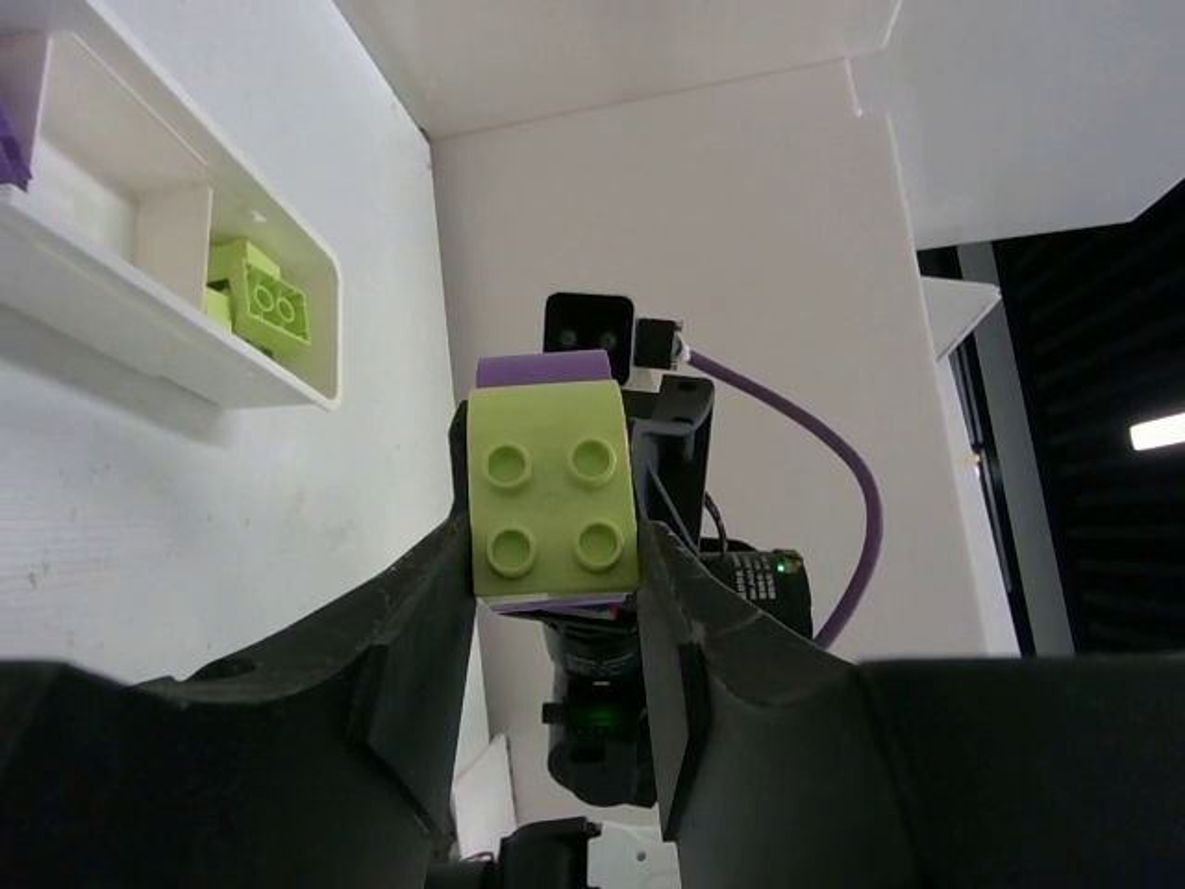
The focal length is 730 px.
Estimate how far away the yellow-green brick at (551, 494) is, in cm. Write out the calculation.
Physical span: about 4.4 cm
Endpoints: (545, 384), (557, 598)
Apparent span = sqrt((557 - 545)^2 + (598 - 384)^2) = 214 px
Depth = focal length * physical span / apparent span = 730 * 4.4 / 214 = 15.0 cm
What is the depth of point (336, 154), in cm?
58.8
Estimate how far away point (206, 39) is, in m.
0.423
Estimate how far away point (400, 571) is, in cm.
11.1
